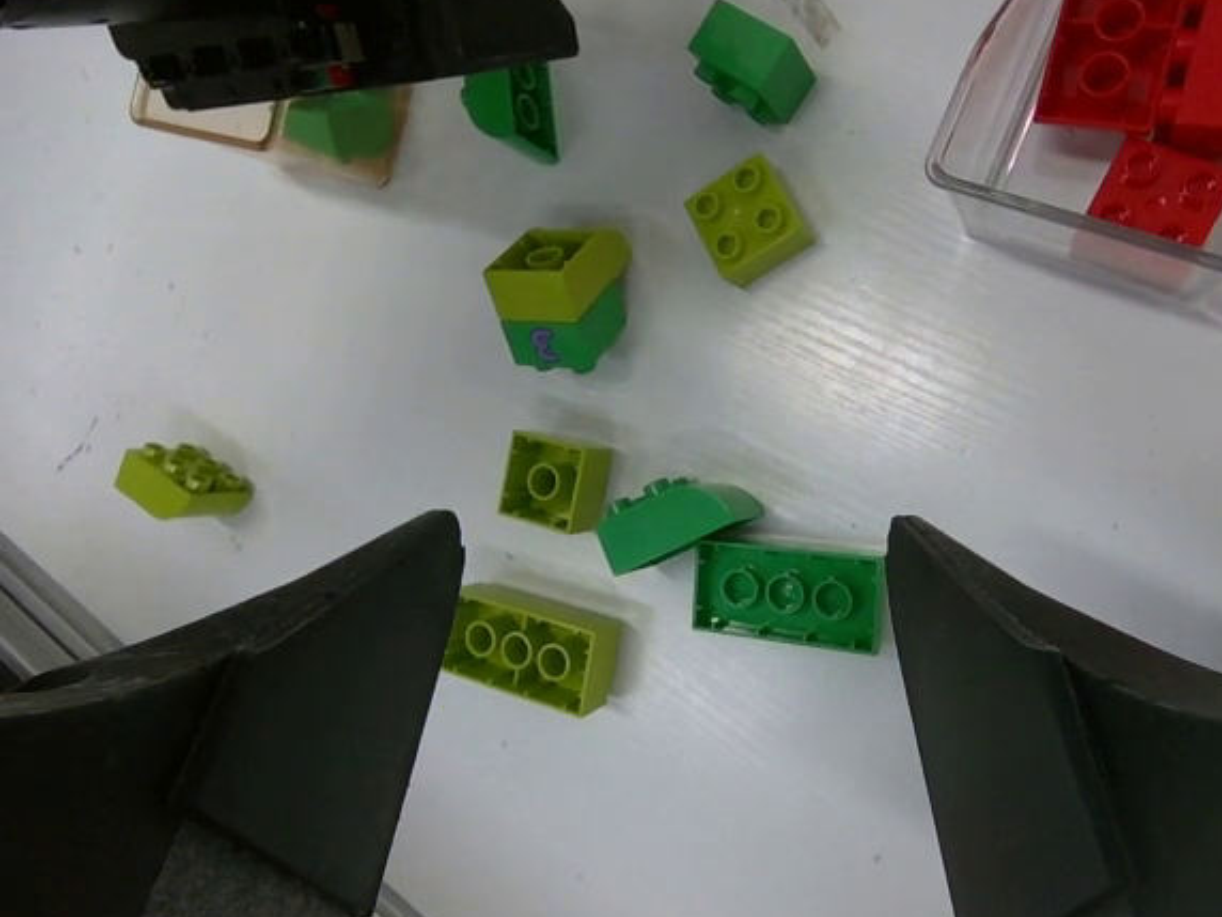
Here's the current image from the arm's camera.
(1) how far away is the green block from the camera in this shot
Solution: 0.266 m
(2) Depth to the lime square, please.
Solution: 0.278 m
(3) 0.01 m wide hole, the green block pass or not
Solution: no
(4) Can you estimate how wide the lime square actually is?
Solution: 0.033 m
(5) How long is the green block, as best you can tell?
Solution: 0.042 m
